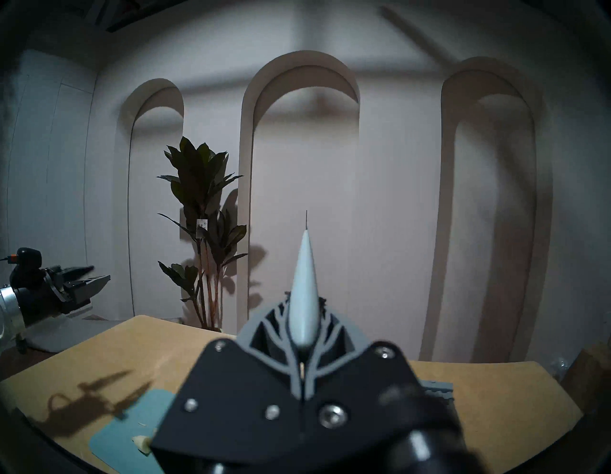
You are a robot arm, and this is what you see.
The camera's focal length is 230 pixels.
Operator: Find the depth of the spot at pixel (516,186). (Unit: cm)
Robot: 138 centimetres.
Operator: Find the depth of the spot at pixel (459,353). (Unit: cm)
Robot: 155 centimetres.
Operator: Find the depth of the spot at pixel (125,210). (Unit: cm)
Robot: 204 centimetres.
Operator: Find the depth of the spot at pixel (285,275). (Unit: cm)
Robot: 178 centimetres.
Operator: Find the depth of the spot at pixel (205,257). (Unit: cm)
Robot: 163 centimetres.
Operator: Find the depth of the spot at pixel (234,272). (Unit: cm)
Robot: 167 centimetres.
